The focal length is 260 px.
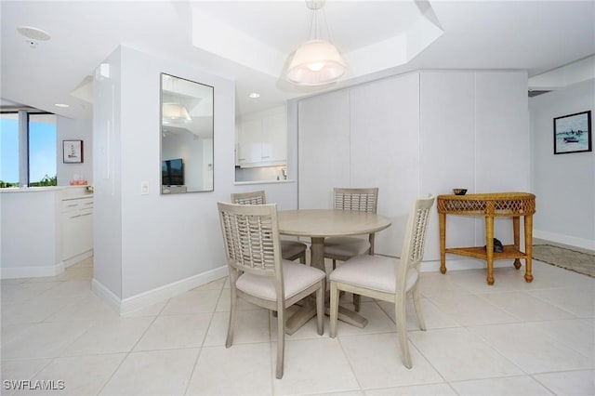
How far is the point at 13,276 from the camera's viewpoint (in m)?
3.04

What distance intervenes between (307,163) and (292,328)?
2574mm

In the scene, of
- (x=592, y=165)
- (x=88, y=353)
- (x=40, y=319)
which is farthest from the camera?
(x=592, y=165)

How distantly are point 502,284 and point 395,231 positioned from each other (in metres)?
1.15

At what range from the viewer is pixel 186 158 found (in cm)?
261

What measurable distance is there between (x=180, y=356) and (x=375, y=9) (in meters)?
3.08

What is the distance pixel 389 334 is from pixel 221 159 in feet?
7.61

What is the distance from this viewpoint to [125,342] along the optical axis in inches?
70.5

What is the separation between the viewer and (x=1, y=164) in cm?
488

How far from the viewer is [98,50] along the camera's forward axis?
7.52 ft

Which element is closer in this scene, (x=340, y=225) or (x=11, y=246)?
(x=340, y=225)

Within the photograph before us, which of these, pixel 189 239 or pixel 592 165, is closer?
pixel 189 239

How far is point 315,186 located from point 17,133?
5.75m

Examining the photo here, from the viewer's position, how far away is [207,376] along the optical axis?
146cm

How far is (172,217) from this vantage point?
254cm

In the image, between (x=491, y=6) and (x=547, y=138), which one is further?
(x=547, y=138)

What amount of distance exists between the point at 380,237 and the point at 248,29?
9.08 feet

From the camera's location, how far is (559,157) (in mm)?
4199

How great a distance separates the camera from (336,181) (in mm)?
3717

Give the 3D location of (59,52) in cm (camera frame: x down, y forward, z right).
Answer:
(-129, 234, -211)

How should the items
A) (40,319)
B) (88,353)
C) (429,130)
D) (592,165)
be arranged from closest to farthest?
1. (88,353)
2. (40,319)
3. (429,130)
4. (592,165)

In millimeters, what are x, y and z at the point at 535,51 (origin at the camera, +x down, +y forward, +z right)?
(-1444, 2600, 2343)

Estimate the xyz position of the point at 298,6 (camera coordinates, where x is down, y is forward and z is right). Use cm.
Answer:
(-164, 225, 1)
